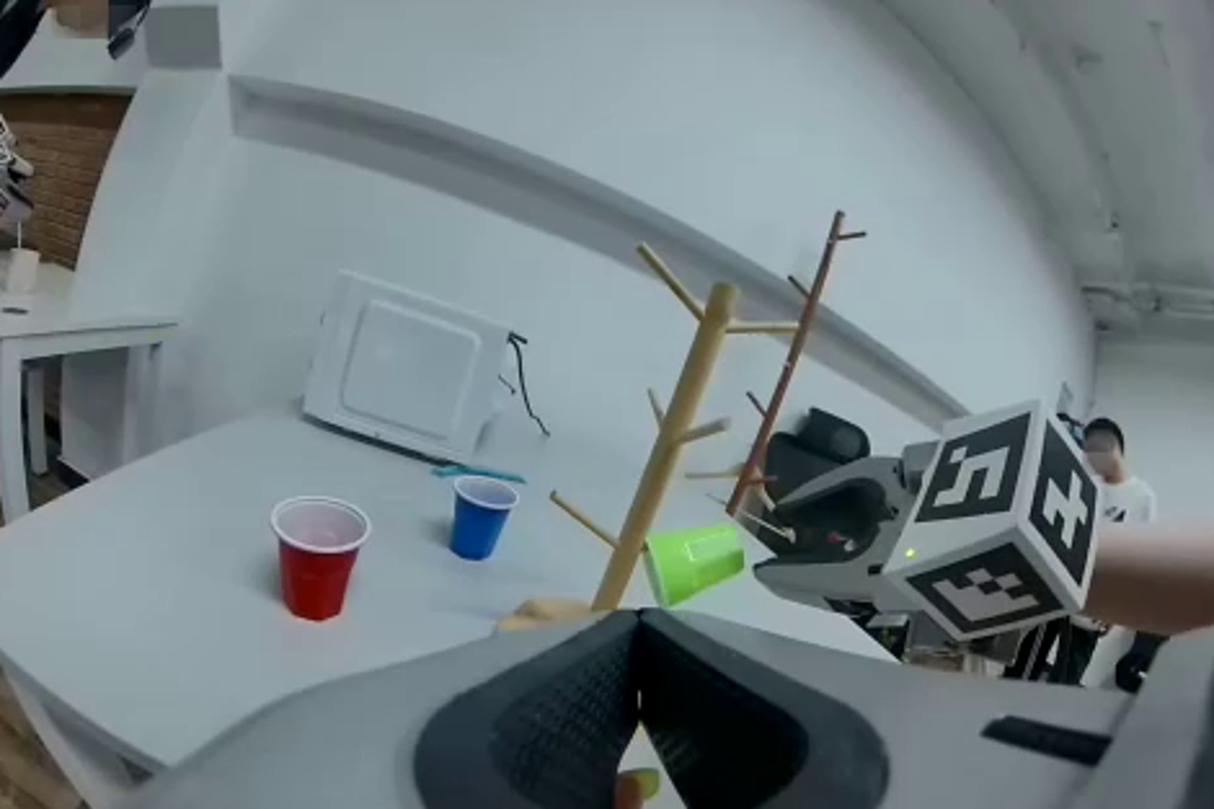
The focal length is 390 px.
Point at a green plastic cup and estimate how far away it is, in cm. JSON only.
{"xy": [688, 564], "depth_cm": 29.8}
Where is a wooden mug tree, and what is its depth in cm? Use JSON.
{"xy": [675, 425], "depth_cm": 28.8}
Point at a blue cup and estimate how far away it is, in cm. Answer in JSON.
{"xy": [486, 505], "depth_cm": 38.7}
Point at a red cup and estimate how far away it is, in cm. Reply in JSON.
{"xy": [318, 536], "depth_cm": 25.9}
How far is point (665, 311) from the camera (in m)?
1.269
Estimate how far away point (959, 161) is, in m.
1.376
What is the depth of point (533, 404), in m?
1.194
